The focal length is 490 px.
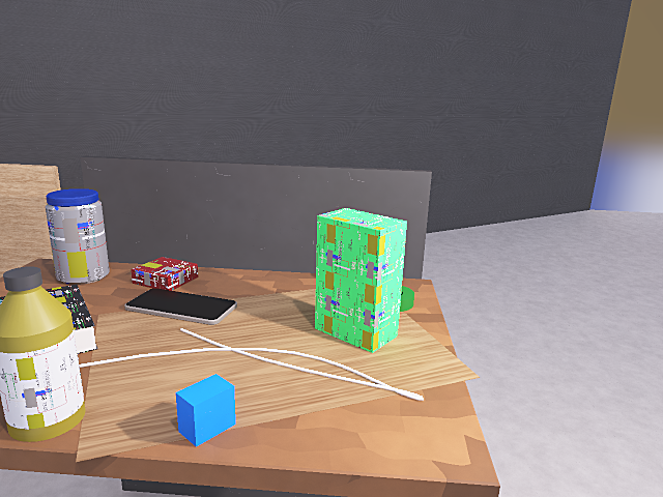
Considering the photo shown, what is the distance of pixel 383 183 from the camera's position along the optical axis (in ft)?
3.53

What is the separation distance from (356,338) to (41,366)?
36.8 cm

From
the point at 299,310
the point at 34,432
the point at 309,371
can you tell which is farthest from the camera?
the point at 299,310

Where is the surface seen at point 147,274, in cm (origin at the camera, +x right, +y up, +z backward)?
(-31.1, -4.5, -83.3)

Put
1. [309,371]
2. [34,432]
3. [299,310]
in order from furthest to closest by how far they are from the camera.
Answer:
[299,310], [309,371], [34,432]

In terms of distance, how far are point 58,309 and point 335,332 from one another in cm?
35.0

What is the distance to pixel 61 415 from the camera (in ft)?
1.58

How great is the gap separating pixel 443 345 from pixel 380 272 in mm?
151

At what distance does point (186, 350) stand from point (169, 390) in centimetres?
8.4

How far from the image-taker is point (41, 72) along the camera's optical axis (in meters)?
2.43

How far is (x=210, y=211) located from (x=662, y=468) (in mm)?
1585

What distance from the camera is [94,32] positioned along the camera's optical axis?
249.3 cm

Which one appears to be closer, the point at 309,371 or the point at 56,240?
the point at 309,371

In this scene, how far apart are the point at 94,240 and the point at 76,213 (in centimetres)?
5.6

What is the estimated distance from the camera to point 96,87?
2.57 m

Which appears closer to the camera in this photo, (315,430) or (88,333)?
(315,430)

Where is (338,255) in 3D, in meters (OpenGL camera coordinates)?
(0.009, -0.009, -0.654)

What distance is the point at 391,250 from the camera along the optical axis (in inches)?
24.86

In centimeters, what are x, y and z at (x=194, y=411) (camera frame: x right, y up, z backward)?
(-12.9, -15.4, -46.4)

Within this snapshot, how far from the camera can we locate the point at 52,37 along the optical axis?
2.41 m

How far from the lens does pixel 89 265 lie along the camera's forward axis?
2.747 feet

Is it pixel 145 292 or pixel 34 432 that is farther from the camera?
pixel 145 292

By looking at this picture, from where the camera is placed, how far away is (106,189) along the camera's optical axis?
44.29 inches
